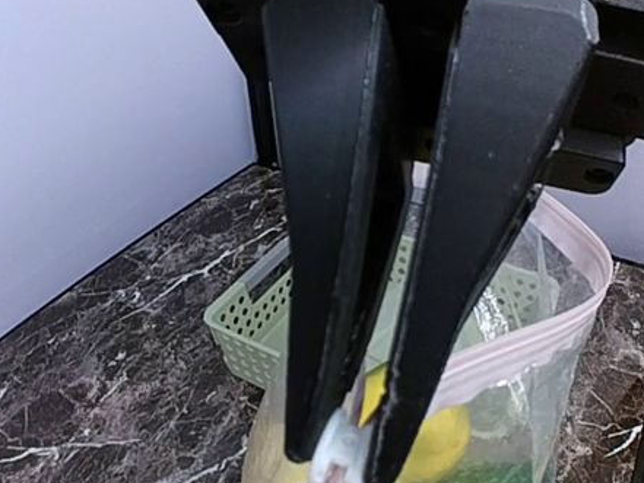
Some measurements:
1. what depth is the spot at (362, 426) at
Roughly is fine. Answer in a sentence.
The camera is separated from the spot at (362, 426) by 8 cm.
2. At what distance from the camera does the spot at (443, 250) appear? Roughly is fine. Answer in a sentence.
The depth at the spot at (443, 250) is 7 cm.
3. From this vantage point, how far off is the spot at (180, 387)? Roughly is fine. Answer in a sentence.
Relative to the camera, the spot at (180, 387) sits at a depth of 50 cm.
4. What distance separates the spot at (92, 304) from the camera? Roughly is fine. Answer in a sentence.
From the lens, the spot at (92, 304) is about 62 cm away.
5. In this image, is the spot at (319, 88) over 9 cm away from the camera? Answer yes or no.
no
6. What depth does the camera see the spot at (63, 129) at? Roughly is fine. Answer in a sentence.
The spot at (63, 129) lies at roughly 60 cm from the camera.
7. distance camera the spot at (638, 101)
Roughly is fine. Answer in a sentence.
The z-distance from the camera to the spot at (638, 101) is 9 cm.
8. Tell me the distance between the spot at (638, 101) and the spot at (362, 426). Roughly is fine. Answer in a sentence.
distance from the spot at (638, 101) to the spot at (362, 426) is roughly 8 cm
